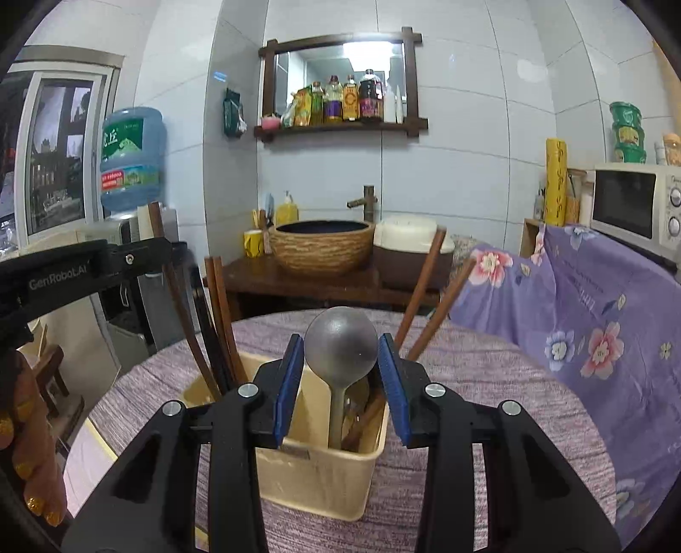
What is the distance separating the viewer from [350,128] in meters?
0.969

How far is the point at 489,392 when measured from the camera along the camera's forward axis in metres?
0.321

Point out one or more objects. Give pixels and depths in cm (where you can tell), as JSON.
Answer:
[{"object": "cream plastic utensil holder", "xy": [324, 464], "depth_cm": 12.5}, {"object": "purple floral cloth", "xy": [596, 306]}, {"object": "metal spoon", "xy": [341, 347], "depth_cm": 12.0}, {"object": "woven basin", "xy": [321, 247], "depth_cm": 76.2}, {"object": "microwave", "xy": [634, 204]}]

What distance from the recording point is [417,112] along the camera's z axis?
914 millimetres

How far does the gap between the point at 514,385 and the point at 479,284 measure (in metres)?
0.377

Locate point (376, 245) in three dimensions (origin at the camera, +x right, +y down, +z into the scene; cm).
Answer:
(9.8, -8.1, 72.2)

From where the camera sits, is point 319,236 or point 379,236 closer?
point 379,236

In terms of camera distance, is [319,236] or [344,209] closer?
[319,236]

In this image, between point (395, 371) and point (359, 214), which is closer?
point (395, 371)

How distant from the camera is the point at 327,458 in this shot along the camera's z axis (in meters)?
0.121

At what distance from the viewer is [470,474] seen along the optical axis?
4.4cm

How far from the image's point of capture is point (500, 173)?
37.30 inches

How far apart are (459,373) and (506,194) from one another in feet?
3.169

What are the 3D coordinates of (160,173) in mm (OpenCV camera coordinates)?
(-720, -402, 805)

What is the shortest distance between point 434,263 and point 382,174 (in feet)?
3.271

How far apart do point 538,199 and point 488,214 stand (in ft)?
0.885

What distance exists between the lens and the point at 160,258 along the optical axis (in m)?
0.122

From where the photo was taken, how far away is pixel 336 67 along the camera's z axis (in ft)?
3.066
